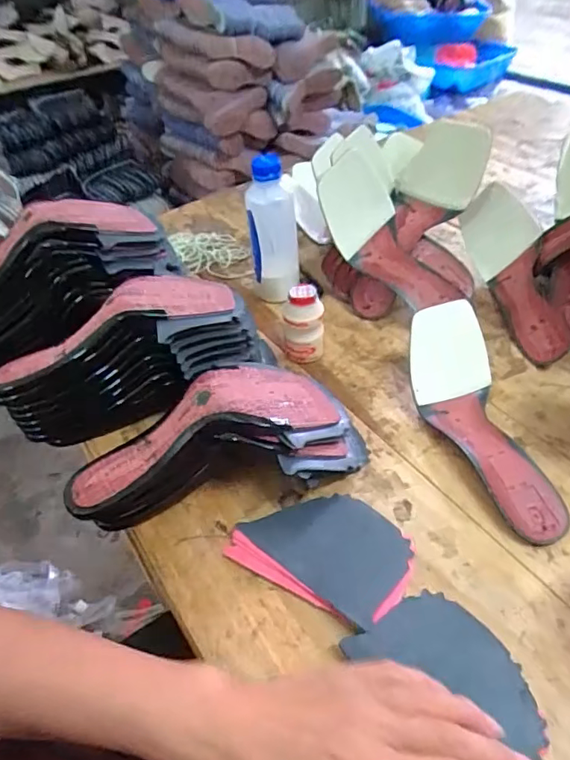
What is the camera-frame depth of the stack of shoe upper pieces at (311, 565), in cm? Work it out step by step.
Opposite edges: (238, 524), (393, 606)
Real size across the view ≈ 14.2 cm
Size in the image = sqrt((393 - 238)^2 + (606 - 524)^2) = 175 px
Focal length ≈ 530 px
Distance = focal length * real size / size in the image = 530 * 14.2 / 175 = 43.0 cm
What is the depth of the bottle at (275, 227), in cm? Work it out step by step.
Opposite edges: (262, 154), (282, 302)
Real size across the view ≈ 17.7 cm
Size in the image = sqrt((282 - 262)^2 + (302 - 154)^2) = 149 px
Distance = focal length * real size / size in the image = 530 * 17.7 / 149 = 63.0 cm
